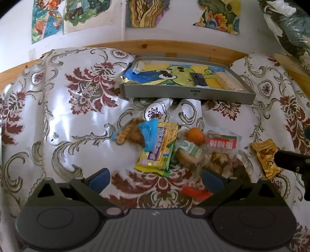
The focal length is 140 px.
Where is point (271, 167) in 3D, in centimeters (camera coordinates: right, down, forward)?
(21.7, 6.2, 20.1)

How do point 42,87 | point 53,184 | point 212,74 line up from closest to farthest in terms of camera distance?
point 53,184
point 42,87
point 212,74

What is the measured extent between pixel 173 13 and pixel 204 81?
0.377 meters

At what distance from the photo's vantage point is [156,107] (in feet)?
1.071

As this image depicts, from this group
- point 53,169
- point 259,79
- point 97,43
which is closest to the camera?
point 53,169

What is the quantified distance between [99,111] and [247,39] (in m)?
0.754

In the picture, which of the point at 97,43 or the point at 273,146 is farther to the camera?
the point at 97,43

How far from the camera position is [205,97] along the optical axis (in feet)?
1.096

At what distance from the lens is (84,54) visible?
0.356 m

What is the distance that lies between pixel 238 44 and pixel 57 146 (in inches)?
31.59

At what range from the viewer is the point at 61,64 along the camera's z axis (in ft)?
1.014

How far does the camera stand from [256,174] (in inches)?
8.08

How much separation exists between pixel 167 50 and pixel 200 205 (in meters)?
0.577

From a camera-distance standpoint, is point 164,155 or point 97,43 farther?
point 97,43

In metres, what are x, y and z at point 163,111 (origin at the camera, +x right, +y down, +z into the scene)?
(0.017, -0.054, 0.334)

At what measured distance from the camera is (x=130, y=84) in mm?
321

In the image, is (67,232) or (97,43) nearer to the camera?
(67,232)

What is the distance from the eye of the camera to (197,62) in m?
0.507

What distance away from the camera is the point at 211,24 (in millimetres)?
477

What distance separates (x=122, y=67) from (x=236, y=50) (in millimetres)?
501

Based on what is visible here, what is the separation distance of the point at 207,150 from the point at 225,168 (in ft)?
0.166

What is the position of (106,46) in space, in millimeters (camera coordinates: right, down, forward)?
(-201, -357, 476)

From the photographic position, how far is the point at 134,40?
1.568 ft
